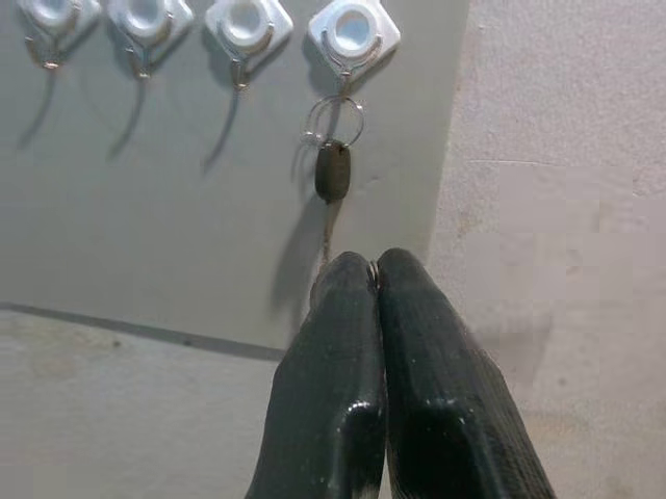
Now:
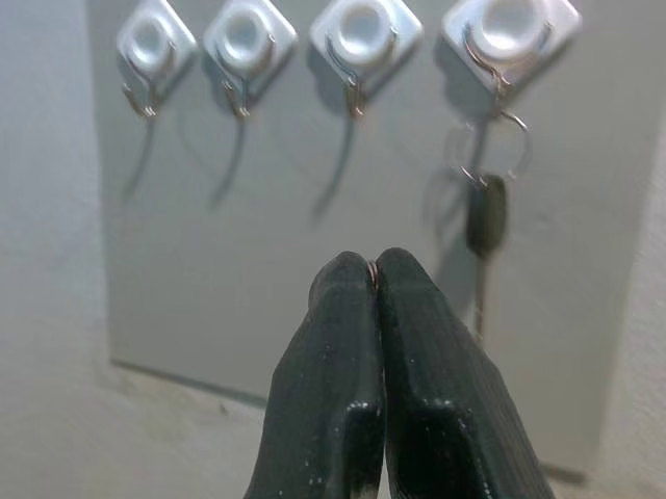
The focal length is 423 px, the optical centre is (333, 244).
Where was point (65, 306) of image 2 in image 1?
out of view
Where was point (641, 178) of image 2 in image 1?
[437, 152]
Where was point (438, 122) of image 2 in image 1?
[303, 100]
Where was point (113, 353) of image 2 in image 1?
[4, 296]
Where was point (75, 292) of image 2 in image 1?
out of view
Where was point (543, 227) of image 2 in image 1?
[375, 184]
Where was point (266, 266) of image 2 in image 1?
[160, 211]
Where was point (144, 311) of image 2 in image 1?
[37, 253]
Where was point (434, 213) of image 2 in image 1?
[298, 171]
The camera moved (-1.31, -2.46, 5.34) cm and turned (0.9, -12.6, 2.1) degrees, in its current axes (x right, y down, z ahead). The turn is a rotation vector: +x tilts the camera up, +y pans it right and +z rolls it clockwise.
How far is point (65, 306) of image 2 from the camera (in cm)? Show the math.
Same point in image 1: out of view, so can't triangulate
Depth ≈ 28.4 cm
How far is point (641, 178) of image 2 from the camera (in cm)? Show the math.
Same point in image 1: (437, 152)
Lens distortion: small
Corrected for the turn = (437, 152) rotated by (-0.9, 12.6, -2.1) degrees = (539, 146)
Disparity in x = 539 − 641 = -102 px
Pixels from centre = 539 − 333 = 206 px
Depth = (focal length × move right − pixels from centre × move ahead) ÷ disparity = (423 × (-1.31) − 206 × 5.34) ÷ (-102) = (-554.13 − 1100.04) ÷ (-102) = -1654.17 ÷ (-102) = 16.2 cm
